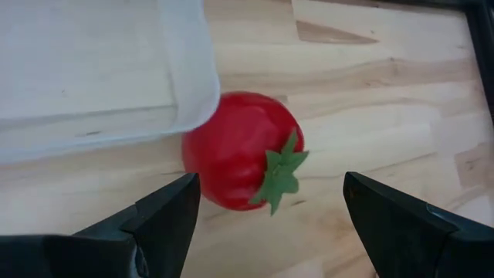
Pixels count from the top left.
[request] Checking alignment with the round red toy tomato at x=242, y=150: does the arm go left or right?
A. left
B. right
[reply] A
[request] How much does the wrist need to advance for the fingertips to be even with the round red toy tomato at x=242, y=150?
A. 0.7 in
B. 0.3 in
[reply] A
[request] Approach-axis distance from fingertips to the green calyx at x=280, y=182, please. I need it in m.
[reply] 0.016 m
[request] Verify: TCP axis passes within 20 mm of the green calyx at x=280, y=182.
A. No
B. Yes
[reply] B
